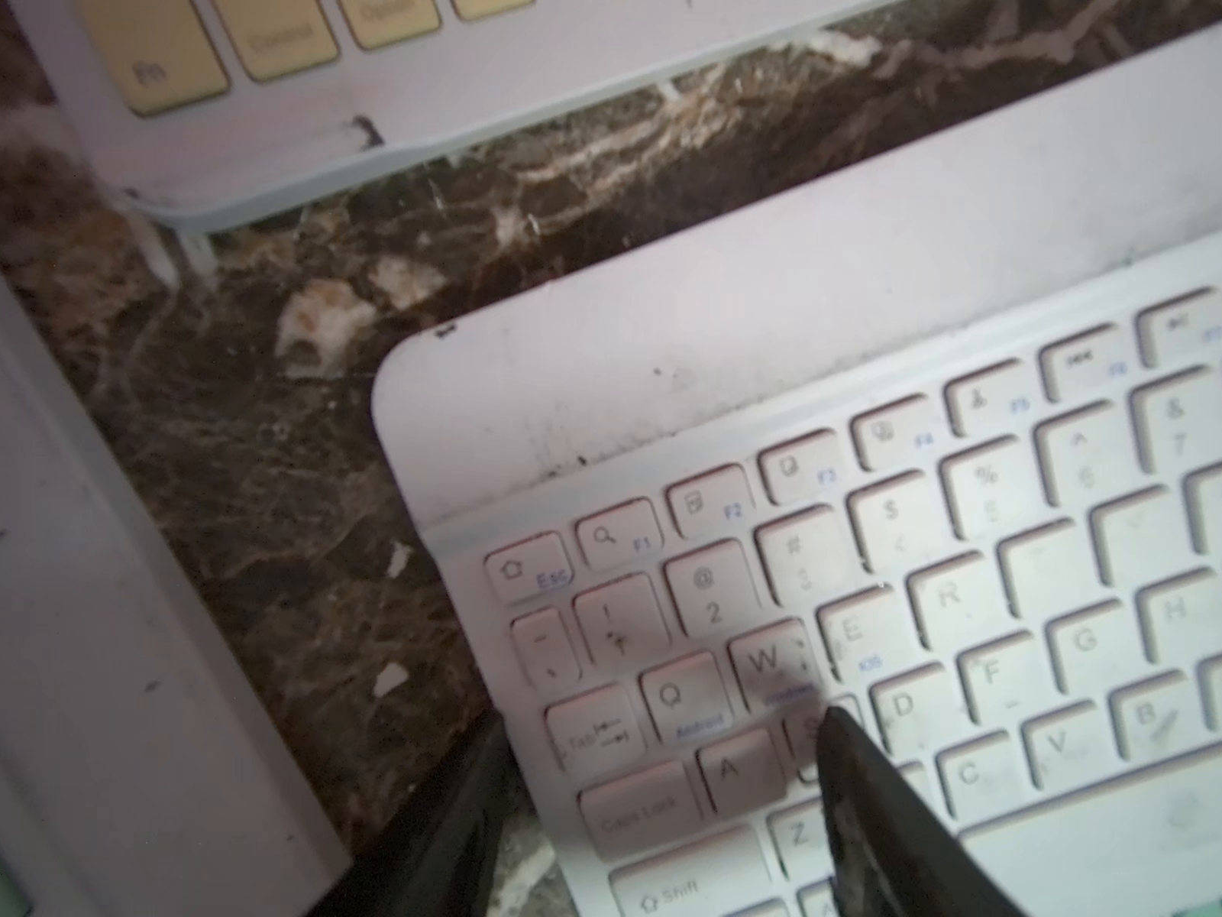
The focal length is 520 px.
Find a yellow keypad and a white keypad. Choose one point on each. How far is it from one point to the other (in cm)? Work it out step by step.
Yellow keypad: at (154, 46), depth ~ 7.4 cm
White keypad: at (771, 654), depth ~ 9.0 cm
Gap in the image plane ~ 12.7 cm
Depth gap = 9.0 - 7.4 = 1.6 cm
Straight-line distance = sqrt(gap in the image plane**2 + depth gap**2) = sqrt(12.7**2 + 1.6**2) = 12.8 cm
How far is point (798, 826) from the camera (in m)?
0.09
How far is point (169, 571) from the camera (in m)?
0.08
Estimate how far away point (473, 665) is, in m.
0.10
